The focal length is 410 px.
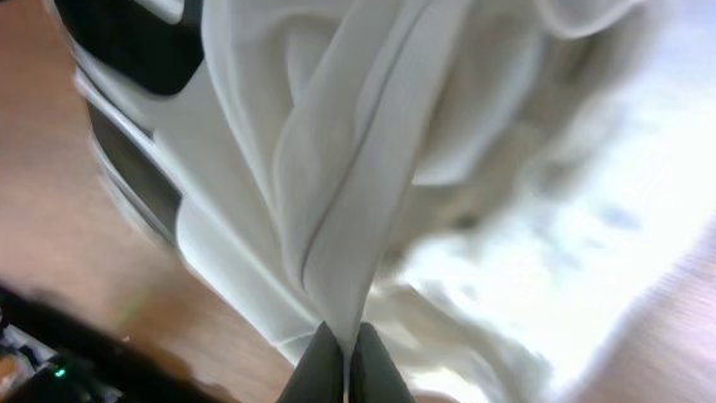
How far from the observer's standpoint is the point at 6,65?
24.4 cm

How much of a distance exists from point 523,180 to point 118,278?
11.81 inches

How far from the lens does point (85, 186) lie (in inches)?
10.65

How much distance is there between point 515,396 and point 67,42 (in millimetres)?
295

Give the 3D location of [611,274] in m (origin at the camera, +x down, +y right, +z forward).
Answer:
(0.028, 0.098, 0.160)

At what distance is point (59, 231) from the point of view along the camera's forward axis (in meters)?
0.312

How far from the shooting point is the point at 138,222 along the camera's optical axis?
10.48 inches

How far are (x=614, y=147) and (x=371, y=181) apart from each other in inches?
3.21

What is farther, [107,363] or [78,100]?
[107,363]

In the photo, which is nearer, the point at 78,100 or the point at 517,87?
the point at 517,87

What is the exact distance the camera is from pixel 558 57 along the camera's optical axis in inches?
5.12

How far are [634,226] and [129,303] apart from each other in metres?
0.337

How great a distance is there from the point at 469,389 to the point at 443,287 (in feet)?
0.186

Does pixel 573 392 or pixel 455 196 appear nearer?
pixel 455 196

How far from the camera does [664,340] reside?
0.543ft

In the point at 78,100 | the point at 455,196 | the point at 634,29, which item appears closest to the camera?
the point at 634,29

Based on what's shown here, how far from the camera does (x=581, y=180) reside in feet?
0.479

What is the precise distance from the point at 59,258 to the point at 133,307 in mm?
80

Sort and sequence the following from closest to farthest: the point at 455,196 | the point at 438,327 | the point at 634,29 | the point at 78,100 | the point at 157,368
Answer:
the point at 634,29 → the point at 455,196 → the point at 438,327 → the point at 78,100 → the point at 157,368

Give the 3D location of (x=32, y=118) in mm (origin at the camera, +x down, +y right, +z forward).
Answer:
(-55, -215, 259)

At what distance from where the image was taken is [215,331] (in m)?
0.289

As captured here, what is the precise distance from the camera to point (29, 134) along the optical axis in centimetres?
26.9

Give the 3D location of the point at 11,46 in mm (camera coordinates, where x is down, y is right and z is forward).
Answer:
(-93, -208, 235)
